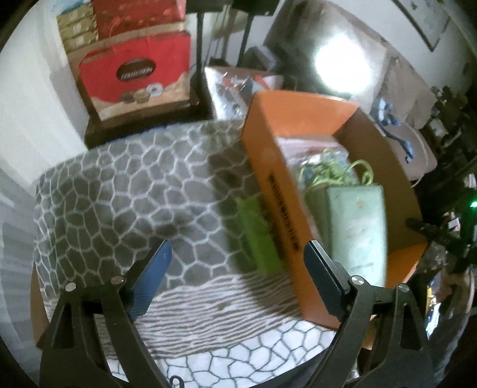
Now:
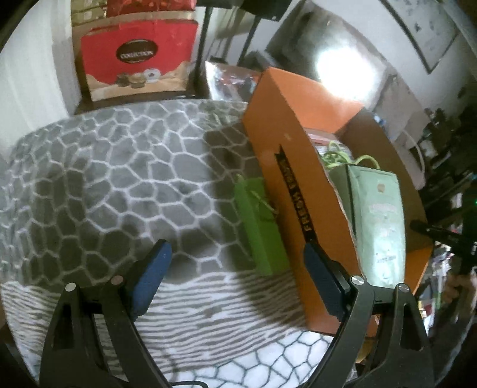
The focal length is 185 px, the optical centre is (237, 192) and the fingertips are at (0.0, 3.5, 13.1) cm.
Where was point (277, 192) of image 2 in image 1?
[272, 207]
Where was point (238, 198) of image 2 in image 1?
[240, 214]
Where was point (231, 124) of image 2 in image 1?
[231, 143]
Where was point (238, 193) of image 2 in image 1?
[240, 210]
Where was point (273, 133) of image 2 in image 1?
[265, 155]
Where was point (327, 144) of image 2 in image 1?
[322, 151]
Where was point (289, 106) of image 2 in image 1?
[274, 135]
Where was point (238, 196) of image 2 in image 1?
[241, 212]
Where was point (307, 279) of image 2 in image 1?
[303, 279]
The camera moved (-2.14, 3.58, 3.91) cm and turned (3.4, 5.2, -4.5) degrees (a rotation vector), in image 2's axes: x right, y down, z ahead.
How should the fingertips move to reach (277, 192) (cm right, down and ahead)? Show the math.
Match in image 1: (272, 207)
Lens distortion: small
With the camera's turn undone = (272, 207) rotated by (-3.4, -5.2, 4.5) degrees = (253, 220)
Shift in y = 220 - 192 = 28 px
Pixels from centre = 220 - 192 = 28 px
Depth = (focal length * move down - pixels from centre * move ahead) / shift = (185 * 3.58 - 28 * 3.91) / 28 = (662.3 - 109.48) / 28 = 552.82 / 28 = 19.7 cm
Right of the camera = (x - centre x) * depth / focal length = (277 - 237) * 19.7 / 185 = 4.3 cm
Down from the camera = (y - centre y) * depth / focal length = (192 - 192) * 19.7 / 185 = 0.0 cm
Offset = (right, down, depth) - fingertips = (4.3, 0.0, 19.7) - (0.0, 3.5, 13.1) = (4.3, -3.5, 6.6) cm
If I closed now, would that point be between the fingertips? no
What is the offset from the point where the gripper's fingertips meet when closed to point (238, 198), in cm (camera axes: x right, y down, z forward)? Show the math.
Match in image 1: (240, 214)
Lens distortion: small
With the camera's turn undone = (240, 214) rotated by (-3.4, -5.2, 4.5) degrees = (221, 225)
Shift in y = 225 - 198 = 27 px
Pixels from centre = 225 - 192 = 33 px
Depth = (focal length * move down - pixels from centre * move ahead) / shift = (185 * 3.58 - 33 * 3.91) / 27 = (662.3 - 129.03) / 27 = 533.27 / 27 = 19.8 cm
Right of the camera = (x - centre x) * depth / focal length = (238 - 237) * 19.8 / 185 = 0.1 cm
Down from the camera = (y - centre y) * depth / focal length = (198 - 192) * 19.8 / 185 = 0.6 cm
Offset = (right, down, depth) - fingertips = (0.1, 0.6, 19.8) - (0.0, 3.5, 13.1) = (0.1, -2.9, 6.7) cm
If I closed now, would that point be between the fingertips? no
